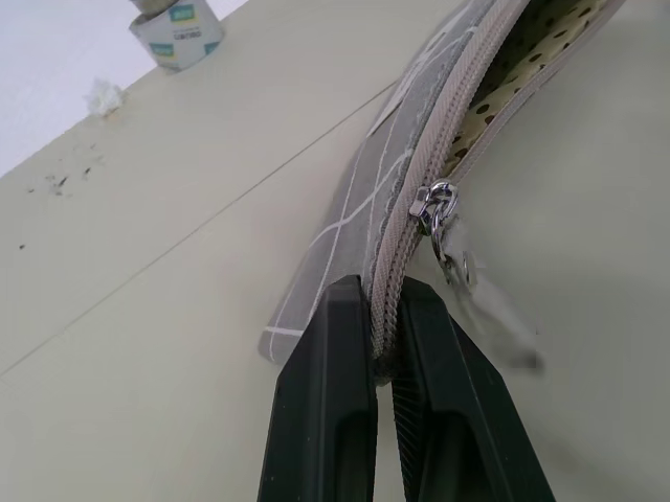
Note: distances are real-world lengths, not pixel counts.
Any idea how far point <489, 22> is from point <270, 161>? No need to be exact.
Roughly 22 cm.
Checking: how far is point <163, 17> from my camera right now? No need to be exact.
Roughly 45 cm.
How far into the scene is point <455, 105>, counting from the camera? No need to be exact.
Roughly 9 cm.
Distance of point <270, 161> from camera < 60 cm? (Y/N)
Y.
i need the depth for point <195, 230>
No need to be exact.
Roughly 28 cm.
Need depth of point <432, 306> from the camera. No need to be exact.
Roughly 7 cm.
